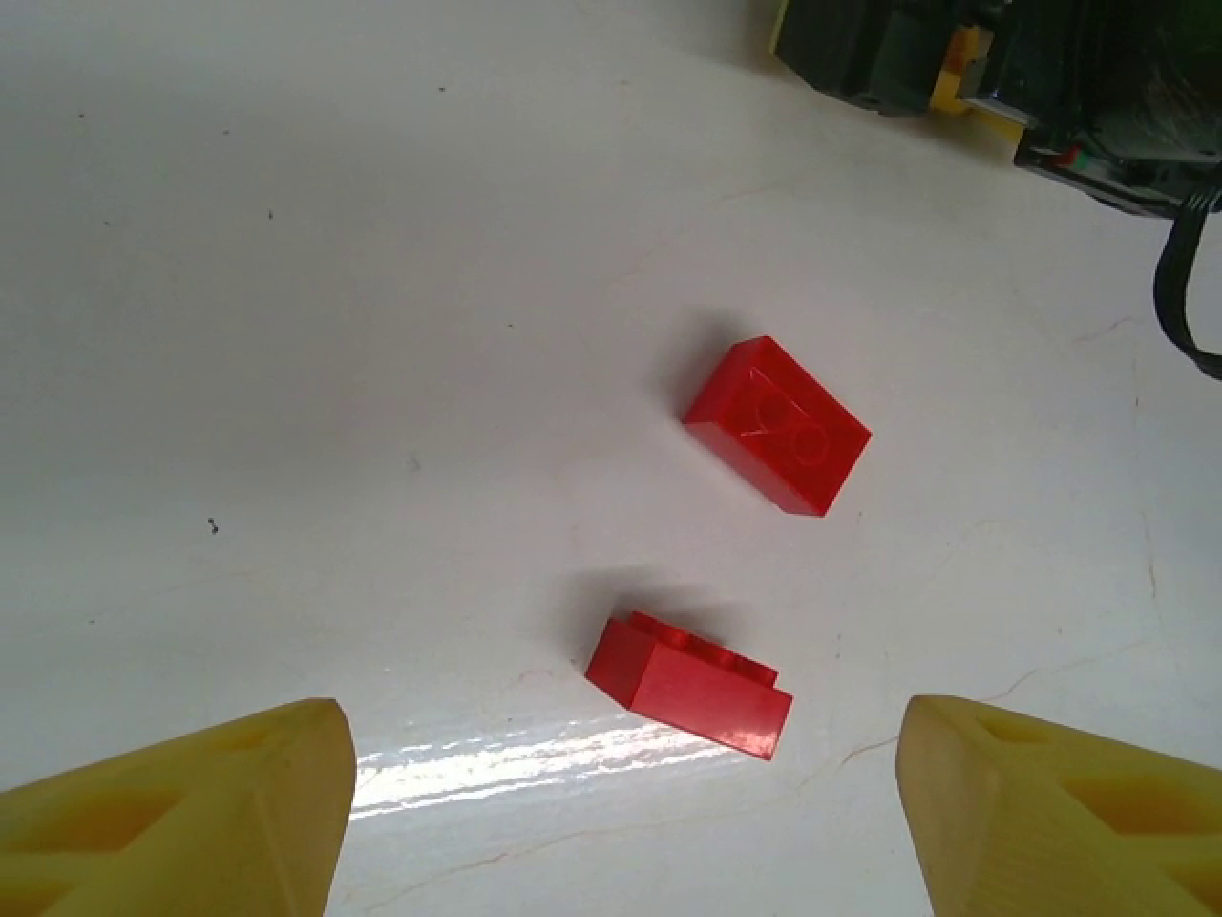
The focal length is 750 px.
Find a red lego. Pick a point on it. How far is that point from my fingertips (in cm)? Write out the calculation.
Where the fingertips would meet: pixel (624, 736), depth ≈ 9.4 cm
Red lego: pixel (770, 421), depth ≈ 21.9 cm
Forward = object depth - fingertip depth = 21.9 - 9.4 = 12.5 cm
Right of the fingertips ≈ 4.4 cm
Down from the fingertips ≈ -4.5 cm
Straight-line distance = sqrt(forward^2 + right^2 + down^2) = sqrt(12.5^2 + 4.4^2 + (-4.5)^2) = 14.0 cm
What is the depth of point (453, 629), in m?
0.205
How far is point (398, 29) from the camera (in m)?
0.200
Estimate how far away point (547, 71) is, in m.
0.216
